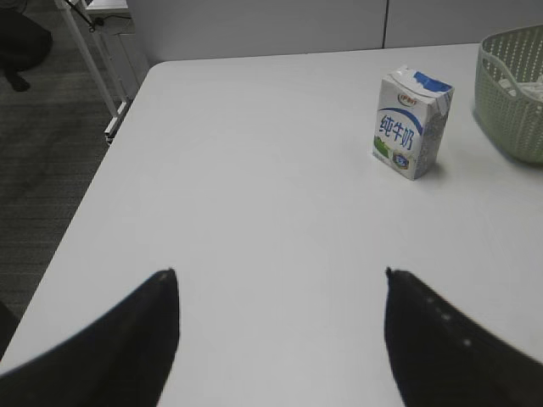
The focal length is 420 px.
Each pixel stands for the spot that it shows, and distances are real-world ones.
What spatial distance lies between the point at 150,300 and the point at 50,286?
0.375m

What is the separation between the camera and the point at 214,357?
1.138ft

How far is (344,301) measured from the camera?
368 millimetres

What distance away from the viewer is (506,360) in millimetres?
74

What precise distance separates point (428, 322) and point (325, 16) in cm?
62.2

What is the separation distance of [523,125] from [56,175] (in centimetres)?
155.5

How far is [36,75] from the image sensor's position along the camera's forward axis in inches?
83.60

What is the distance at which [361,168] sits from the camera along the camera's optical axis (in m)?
0.480

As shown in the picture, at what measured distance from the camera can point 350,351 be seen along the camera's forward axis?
1.109 feet

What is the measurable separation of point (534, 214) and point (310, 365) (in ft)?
0.868

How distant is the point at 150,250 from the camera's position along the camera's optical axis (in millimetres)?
431

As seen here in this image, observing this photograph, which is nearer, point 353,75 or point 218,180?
point 218,180

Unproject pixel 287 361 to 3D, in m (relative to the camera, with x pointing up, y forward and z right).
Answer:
(-0.139, 0.338, 0.013)

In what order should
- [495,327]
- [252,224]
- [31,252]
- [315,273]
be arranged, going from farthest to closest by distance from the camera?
[31,252] > [252,224] > [315,273] > [495,327]

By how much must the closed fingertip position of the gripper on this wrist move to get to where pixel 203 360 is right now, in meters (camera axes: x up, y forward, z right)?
(-0.109, 0.226, -0.059)

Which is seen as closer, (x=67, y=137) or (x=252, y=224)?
(x=252, y=224)

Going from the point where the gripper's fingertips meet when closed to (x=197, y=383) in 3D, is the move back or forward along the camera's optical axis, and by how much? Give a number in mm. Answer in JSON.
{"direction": "forward", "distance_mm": 214}

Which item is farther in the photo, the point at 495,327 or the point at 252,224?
the point at 252,224

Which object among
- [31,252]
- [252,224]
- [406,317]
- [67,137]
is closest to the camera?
[406,317]

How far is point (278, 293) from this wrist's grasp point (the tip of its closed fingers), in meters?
0.268

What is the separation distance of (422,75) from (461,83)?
204 millimetres

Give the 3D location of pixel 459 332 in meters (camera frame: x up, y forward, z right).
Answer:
(-0.029, 0.084, 0.037)

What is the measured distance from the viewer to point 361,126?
0.532m

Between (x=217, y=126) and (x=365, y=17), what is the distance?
0.936 feet

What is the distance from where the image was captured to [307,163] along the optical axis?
0.496m

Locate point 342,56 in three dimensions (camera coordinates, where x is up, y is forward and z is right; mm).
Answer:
(209, 657, 111)

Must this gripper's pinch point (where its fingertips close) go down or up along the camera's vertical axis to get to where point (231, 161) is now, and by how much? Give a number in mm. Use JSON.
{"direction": "up", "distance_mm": 66}
